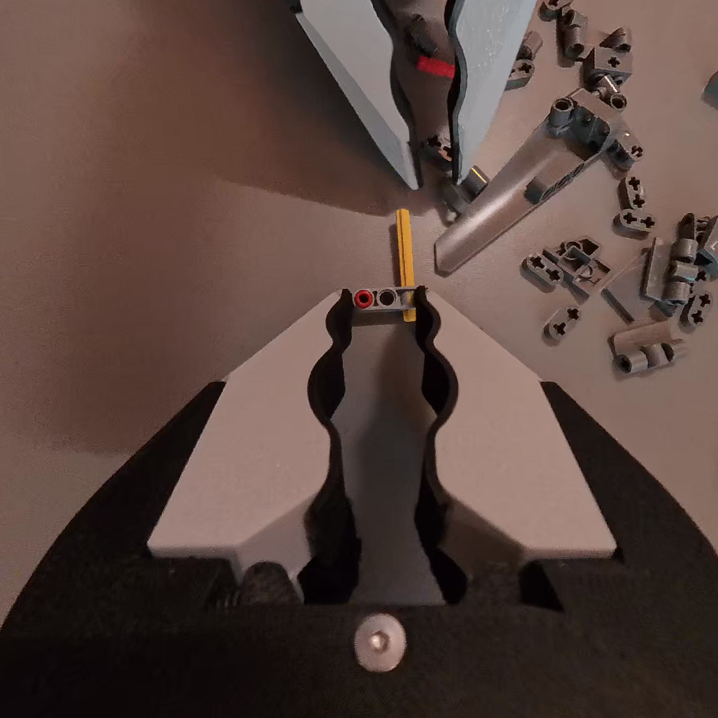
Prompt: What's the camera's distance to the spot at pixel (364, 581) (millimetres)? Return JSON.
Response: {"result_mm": 148}

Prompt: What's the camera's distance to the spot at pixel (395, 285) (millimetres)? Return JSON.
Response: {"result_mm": 157}

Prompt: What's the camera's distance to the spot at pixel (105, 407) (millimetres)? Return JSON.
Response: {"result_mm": 149}

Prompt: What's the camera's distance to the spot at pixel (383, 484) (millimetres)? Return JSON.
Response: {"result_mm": 151}

